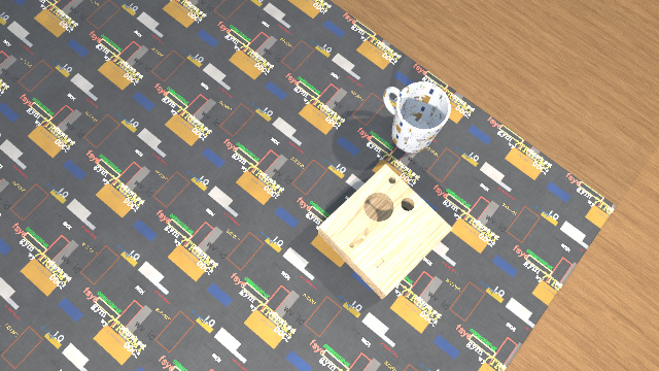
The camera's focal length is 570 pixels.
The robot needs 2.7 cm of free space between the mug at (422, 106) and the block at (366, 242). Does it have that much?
yes
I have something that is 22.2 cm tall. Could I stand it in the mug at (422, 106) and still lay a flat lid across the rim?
no
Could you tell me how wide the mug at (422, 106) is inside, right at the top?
7.7 cm
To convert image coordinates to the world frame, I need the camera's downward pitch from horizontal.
73°
